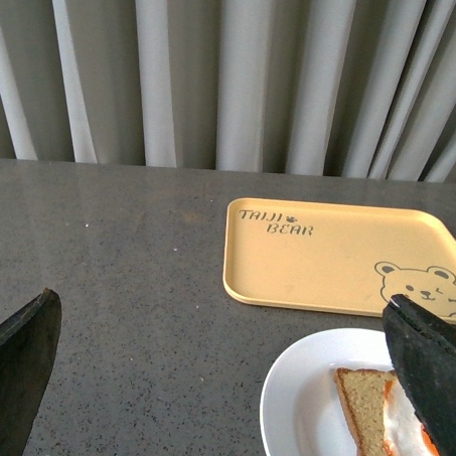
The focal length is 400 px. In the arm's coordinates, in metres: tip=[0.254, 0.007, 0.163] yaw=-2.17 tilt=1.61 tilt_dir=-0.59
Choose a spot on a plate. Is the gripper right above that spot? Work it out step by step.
Plate: pixel (293, 406)
Spot straight below the gripper: below the picture
Gap right in the picture ≈ 0.085 m
Gap up in the picture ≈ 0.133 m
Picture right, in the arm's axes = (cos(yaw), sin(yaw)) = (cos(-2.17), sin(-2.17)) = (-0.564, -0.826)
Picture up, in the arm's axes = (-sin(yaw), cos(yaw)) = (0.826, -0.564)
Move = gap right × picture right + gap up × picture up = 0.085 × (-0.564, -0.826) + 0.133 × (0.826, -0.564) = (0.062, -0.145) m
Target = tip + move = (0.254, 0.007) + (0.062, -0.145) = (0.316, -0.138) m
Distance to move = √(0.062² + (-0.145)²) = 0.158 m
Lined up (within 0.02 m)? 0.158 ≥ 0.02, so no
